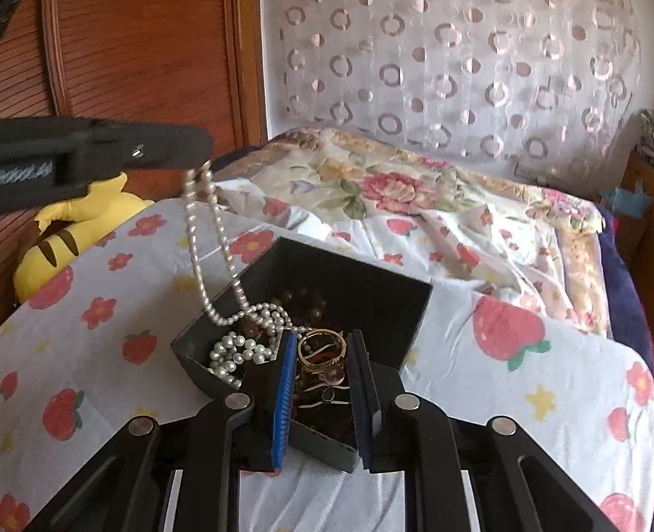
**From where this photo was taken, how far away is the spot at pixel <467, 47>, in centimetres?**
133.5 centimetres.

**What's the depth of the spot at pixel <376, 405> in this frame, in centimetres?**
7.5 centimetres.

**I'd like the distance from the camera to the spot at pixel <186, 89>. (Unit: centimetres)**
88.2 centimetres.

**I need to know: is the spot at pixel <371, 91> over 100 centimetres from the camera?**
Yes.

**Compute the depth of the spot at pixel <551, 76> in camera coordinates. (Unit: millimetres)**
1194 millimetres.

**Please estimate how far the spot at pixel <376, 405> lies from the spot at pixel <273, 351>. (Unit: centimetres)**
14.6 centimetres.

